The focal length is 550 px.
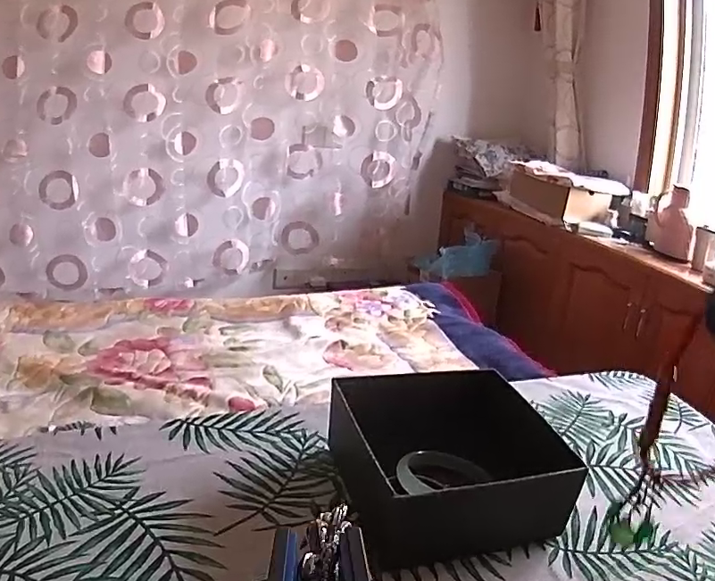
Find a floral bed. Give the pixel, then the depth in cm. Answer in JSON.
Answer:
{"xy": [159, 353], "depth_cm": 117.1}

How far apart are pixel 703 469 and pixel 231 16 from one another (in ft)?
6.75

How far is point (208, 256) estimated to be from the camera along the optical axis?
213.6 centimetres

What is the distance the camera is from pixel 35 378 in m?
0.97

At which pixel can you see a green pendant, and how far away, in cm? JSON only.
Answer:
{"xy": [632, 527], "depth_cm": 32.3}

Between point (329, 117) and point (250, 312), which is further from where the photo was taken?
point (329, 117)

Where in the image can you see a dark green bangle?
[431,468]

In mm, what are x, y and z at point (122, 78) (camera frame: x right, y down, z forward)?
(-829, -821, 1797)

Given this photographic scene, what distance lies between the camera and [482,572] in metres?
0.28

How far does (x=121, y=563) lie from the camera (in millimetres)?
258

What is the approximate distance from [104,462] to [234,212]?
186.2 centimetres

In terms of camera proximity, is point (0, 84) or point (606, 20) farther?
point (606, 20)

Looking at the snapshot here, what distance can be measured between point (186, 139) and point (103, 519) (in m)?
1.89

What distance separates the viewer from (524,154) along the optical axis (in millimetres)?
2293

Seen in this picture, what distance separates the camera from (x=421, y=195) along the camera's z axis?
7.919 ft

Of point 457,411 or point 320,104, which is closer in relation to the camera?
point 457,411

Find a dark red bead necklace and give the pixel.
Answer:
[659,407]

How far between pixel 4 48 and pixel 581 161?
7.544 feet

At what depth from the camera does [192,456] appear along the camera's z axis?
1.184 ft

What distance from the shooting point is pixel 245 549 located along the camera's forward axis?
0.28 metres

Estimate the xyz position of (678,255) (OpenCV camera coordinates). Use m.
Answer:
(1.062, -0.166, 1.608)
